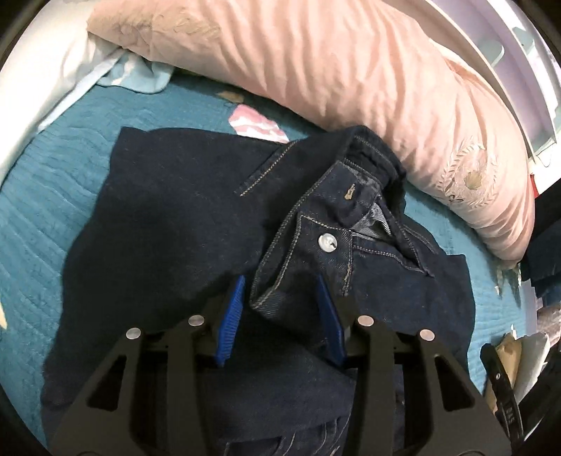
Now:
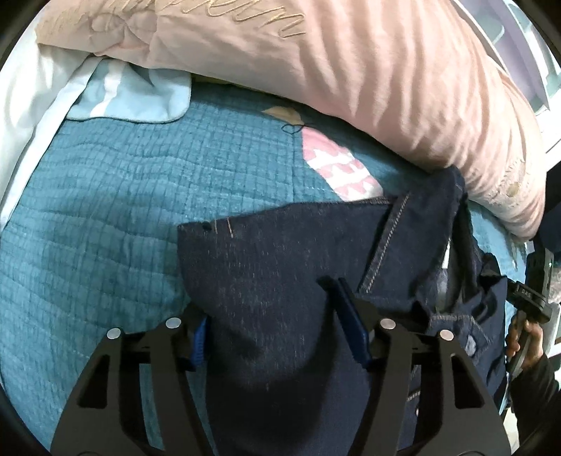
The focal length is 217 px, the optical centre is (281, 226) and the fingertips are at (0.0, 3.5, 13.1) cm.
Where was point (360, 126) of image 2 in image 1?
[277, 101]
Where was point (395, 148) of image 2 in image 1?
[314, 120]
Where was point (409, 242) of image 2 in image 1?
[293, 175]
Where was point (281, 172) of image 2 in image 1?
[208, 125]
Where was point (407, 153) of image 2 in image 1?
[324, 123]
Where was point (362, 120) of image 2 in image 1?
[273, 94]
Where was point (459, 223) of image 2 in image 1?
[391, 197]
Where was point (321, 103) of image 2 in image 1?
[246, 84]
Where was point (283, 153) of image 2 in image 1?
[216, 117]
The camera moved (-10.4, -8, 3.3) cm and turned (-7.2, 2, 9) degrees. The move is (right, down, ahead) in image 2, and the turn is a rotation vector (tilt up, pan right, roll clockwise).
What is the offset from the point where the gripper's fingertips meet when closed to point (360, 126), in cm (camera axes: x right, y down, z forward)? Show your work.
Match in image 1: (277, 101)
Lens distortion: too large to triangulate
Estimated depth ≈ 16.2 cm
Right of the camera ≈ 6.8 cm
Down from the camera ≈ -8.5 cm
Offset = (right, down, depth) - fingertips = (6.8, -8.5, 16.2) - (0.0, 3.5, 13.1) = (6.8, -12.0, 3.1) cm
Is that point where the fingertips would close? no
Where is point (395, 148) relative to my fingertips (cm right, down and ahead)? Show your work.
Match in image 1: (314, 120)
Lens distortion: too large to triangulate
Estimated depth ≈ 17.8 cm
Right of the camera ≈ 11.1 cm
Down from the camera ≈ -7.5 cm
Offset = (right, down, depth) - fingertips = (11.1, -7.5, 17.8) - (0.0, 3.5, 13.1) = (11.1, -11.0, 4.7) cm
Is that point where the fingertips would close? no
